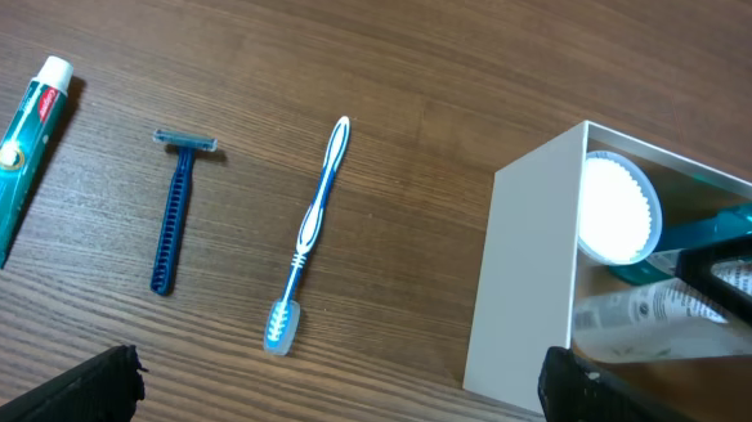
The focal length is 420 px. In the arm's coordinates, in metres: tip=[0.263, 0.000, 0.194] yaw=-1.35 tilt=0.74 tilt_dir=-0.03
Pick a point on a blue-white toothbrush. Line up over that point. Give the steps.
Blue-white toothbrush: pixel (282, 322)
Going straight down, the gripper lands at: (277, 341)
Error right in the image: about 0.003 m
Error up in the image: about 0.013 m
Image right, in the arm's axes = (cos(yaw), sin(yaw)) = (cos(-1.35), sin(-1.35)) = (0.219, -0.976)
Image up, in the arm's axes = (-sin(yaw), cos(yaw)) = (0.976, 0.219)
Move = error right * image right + error up * image up = 0.003 * (0.219, -0.976) + 0.013 * (0.976, 0.219) = (0.013, 0.000) m
Goal = tip + move = (0.263, 0.000) + (0.013, 0.000) = (0.276, 0.000) m
Length of the move = sqrt(0.013^2 + 0.000^2) = 0.013 m
Lined up already (within 0.02 m)? 0.013 < 0.02, so yes
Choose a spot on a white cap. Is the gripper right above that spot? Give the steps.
White cap: pixel (53, 76)
Going straight down, the gripper lands at: (277, 341)
Error right in the image: about -0.158 m
Error up in the image: about 0.171 m
Image right, in the arm's axes = (cos(yaw), sin(yaw)) = (cos(-1.35), sin(-1.35)) = (0.219, -0.976)
Image up, in the arm's axes = (-sin(yaw), cos(yaw)) = (0.976, 0.219)
Move = error right * image right + error up * image up = -0.158 * (0.219, -0.976) + 0.171 * (0.976, 0.219) = (0.132, 0.192) m
Goal = tip + move = (0.263, 0.000) + (0.132, 0.192) = (0.395, 0.192) m
Length of the move = sqrt(0.132^2 + 0.192^2) = 0.233 m
Lined up (within 0.02 m)? 0.233 >= 0.02, so no
